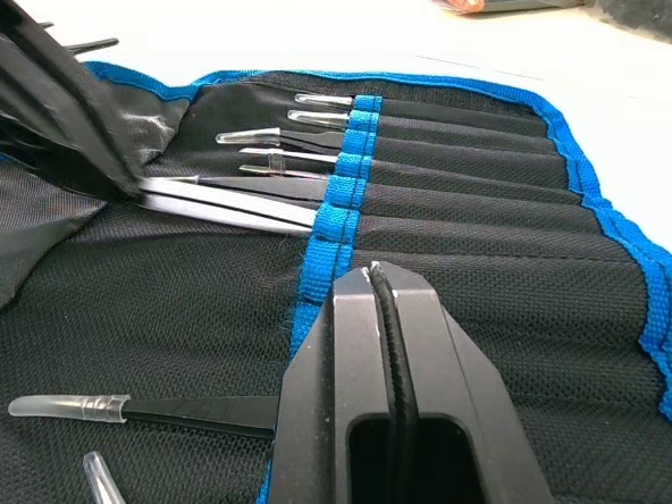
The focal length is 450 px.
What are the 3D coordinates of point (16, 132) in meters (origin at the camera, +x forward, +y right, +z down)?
(0.120, -0.089, -0.033)

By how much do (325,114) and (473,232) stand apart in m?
0.096

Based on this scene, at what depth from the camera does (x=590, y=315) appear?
0.349 ft

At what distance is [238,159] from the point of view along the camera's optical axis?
16.9cm

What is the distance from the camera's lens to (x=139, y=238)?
130mm

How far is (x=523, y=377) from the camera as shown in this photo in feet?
0.331

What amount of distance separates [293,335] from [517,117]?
158mm

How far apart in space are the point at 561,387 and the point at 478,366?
4.8 cm

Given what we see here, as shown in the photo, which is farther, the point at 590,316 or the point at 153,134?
the point at 153,134

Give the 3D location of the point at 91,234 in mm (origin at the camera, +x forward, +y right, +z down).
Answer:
(132, -75, -5)

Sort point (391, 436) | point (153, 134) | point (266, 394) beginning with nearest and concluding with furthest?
point (391, 436)
point (266, 394)
point (153, 134)

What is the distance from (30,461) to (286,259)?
7.2cm

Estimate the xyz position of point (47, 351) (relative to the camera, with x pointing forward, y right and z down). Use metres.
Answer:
(0.104, -0.070, 0.024)

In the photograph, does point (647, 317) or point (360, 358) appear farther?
point (647, 317)

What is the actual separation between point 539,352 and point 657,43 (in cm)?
37.4

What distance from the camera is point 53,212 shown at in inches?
5.43

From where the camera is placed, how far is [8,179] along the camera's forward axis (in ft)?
0.489

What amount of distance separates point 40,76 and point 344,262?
0.336ft

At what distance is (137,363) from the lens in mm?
103

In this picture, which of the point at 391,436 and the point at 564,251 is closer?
the point at 391,436

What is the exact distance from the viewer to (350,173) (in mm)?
156

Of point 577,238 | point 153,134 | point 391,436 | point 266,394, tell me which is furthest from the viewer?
point 153,134

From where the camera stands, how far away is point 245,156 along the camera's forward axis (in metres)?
0.169
